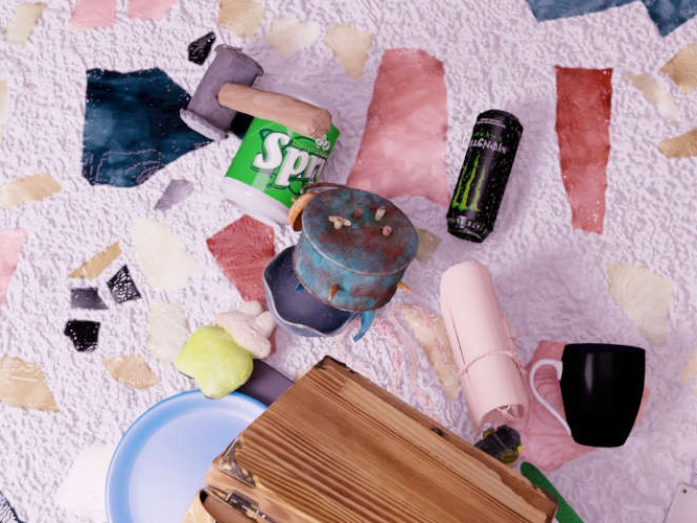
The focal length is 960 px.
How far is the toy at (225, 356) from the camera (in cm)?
103.2
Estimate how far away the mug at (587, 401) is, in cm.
98.8
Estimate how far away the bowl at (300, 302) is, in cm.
102.0
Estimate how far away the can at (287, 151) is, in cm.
102.6
